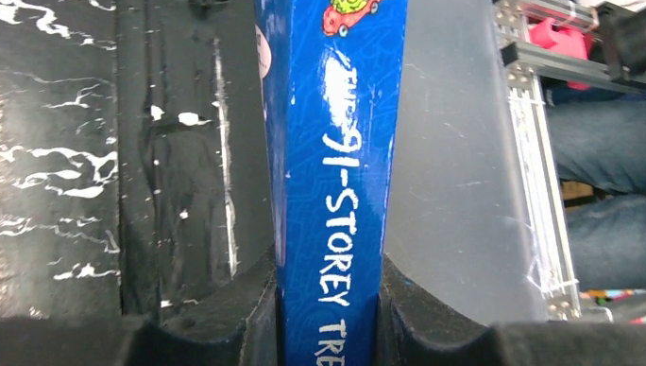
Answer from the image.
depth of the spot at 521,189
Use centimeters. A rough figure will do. 59
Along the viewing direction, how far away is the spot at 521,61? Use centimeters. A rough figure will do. 62
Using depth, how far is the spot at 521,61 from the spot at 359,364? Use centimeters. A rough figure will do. 64
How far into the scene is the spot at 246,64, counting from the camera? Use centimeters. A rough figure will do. 42
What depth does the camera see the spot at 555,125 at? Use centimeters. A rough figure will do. 90
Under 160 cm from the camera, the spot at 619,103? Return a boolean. True
